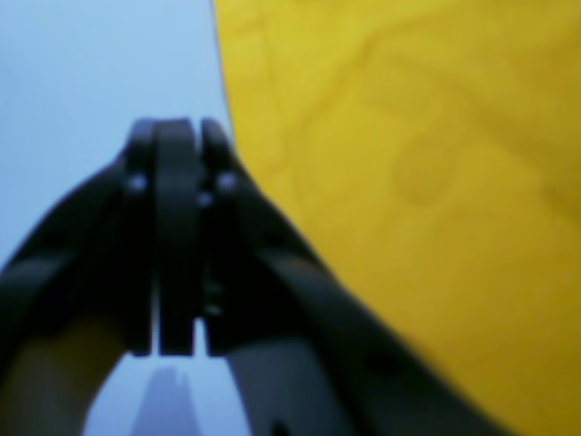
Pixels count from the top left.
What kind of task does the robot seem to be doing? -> Handling a cloth, perhaps folding it
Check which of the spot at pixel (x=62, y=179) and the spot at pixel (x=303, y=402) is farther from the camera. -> the spot at pixel (x=62, y=179)
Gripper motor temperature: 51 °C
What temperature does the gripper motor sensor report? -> The gripper motor temperature is 51 °C.
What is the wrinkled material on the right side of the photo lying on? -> A pale bluish-white surface
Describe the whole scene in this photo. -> A dark, blurry gripper reaches in from the bottom left over a pale bluish-white surface. A bright yellow, softly wrinkled cloth covers most of the right side. The image is soft and out of focus.
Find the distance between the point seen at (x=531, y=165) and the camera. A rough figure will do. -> 21 cm
